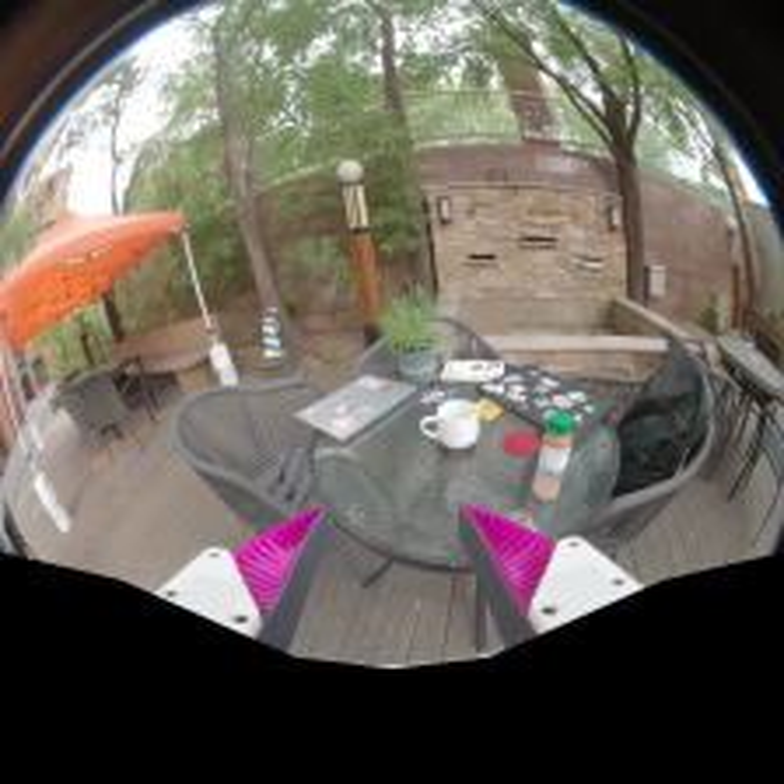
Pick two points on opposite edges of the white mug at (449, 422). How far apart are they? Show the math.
Physical span: about 10.1 cm
Edge pixels: (449, 404), (449, 446)
Span in the image = 446 - 404 = 42 px
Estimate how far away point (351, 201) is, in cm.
242.3
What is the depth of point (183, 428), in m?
0.922
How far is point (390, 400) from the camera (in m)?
0.904
